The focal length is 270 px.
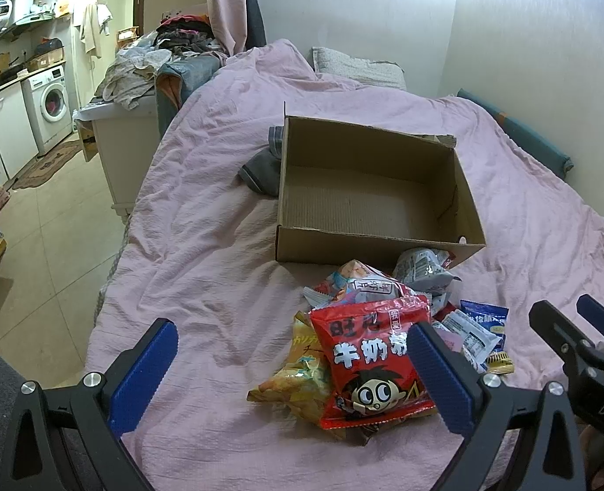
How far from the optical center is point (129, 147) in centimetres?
74.0

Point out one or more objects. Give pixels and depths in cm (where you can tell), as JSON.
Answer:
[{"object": "tiled floor", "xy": [49, 226]}, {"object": "yellow chip bag", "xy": [296, 375], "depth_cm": 19.0}, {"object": "dark cloth", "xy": [261, 169], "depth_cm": 45.7}]

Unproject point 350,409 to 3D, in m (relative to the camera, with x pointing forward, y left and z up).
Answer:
(0.172, -0.037, -0.121)

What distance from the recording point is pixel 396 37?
1339 mm

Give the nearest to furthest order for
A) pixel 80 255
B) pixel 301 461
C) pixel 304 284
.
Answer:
1. pixel 301 461
2. pixel 304 284
3. pixel 80 255

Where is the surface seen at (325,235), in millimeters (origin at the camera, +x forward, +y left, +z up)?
(287, -24, 11)

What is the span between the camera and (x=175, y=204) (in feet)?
1.326

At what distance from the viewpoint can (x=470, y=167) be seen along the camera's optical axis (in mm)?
666

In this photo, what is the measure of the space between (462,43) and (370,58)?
0.700m

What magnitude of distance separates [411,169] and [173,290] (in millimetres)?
416

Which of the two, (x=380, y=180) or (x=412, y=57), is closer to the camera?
(x=380, y=180)

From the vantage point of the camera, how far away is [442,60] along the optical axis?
1.430m

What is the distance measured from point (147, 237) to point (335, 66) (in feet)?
5.005

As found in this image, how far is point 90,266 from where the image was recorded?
0.870m

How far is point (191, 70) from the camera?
485 millimetres

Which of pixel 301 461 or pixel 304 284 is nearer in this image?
pixel 301 461

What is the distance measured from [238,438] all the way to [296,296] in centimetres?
17.5

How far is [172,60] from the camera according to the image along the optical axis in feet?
2.237
